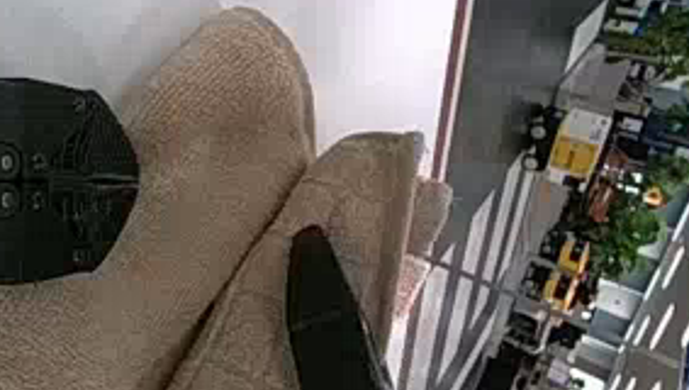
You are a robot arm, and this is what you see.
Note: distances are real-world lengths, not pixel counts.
Query: Please compute the straight-line distance between point <529, 52> and point <568, 76>. A rough figure will do.
Result: About 1.9 meters
Query: Of point <595, 152> and point <471, 196>, which is a longer way from the camera?
Result: Point <595, 152>
Query: Distance of point <478, 201> from the lens? A rough figure will do.
Result: About 4.2 meters
Query: Please tell me the depth of point <595, 115> as seen from the camera. A rough figure will do.
Result: About 5.3 meters
Query: Camera-wise, point <471, 205> or point <568, 76>, which is closer?
Result: Point <471, 205>
Query: Work out how far point <529, 52> is from the camera's viewpoint. A rough figure will do.
Result: About 4.0 meters
Query: If I drew a straight line from point <478, 201> to point <595, 152>, how long would it be? A rough figure will do.
Result: About 1.7 meters
